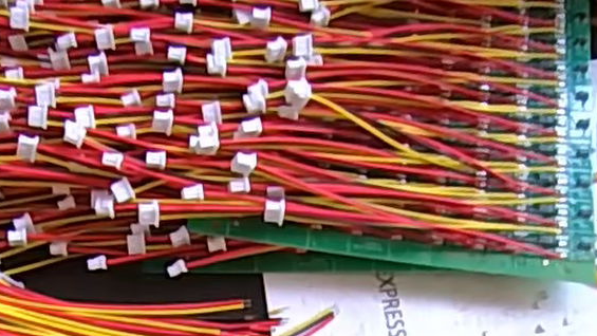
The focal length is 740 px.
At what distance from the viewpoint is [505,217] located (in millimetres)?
189

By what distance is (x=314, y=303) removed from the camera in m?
0.19

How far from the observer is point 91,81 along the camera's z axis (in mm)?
186

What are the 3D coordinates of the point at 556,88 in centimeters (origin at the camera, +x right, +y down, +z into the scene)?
(6.8, -2.0, 20.5)

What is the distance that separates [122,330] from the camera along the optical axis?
0.565ft

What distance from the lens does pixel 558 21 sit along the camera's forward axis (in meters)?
0.21

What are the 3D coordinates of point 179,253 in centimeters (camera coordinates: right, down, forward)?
(-3.0, 2.1, 18.2)

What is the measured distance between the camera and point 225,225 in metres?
0.18

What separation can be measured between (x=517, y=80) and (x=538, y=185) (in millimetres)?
30

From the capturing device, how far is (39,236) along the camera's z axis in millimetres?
183

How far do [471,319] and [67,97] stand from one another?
0.378ft

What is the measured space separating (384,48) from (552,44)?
4.8 centimetres

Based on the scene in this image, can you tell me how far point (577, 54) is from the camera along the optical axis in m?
0.21

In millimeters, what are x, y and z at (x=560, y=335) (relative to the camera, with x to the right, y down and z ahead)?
(65, 42, 186)

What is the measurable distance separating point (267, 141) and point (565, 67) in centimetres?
8.5

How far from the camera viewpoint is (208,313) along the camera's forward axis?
181mm
